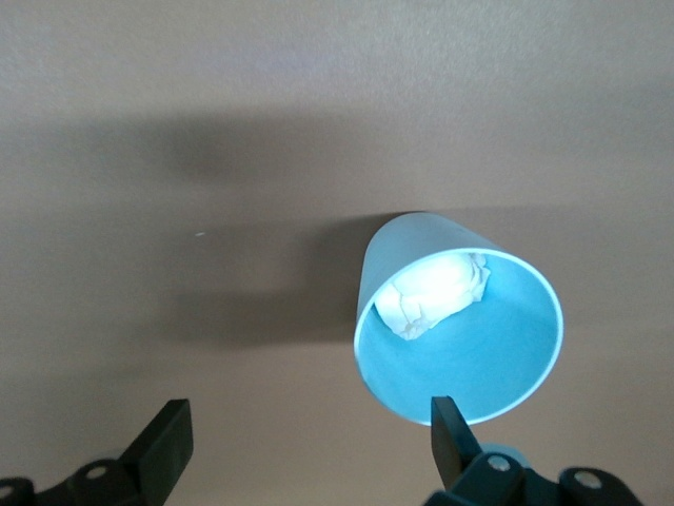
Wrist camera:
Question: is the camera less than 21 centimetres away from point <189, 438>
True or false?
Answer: True

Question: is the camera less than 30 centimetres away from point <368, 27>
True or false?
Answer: True

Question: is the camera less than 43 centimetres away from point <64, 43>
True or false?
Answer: True

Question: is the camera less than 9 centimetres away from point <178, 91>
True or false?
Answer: False

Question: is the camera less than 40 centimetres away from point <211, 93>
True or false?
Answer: True

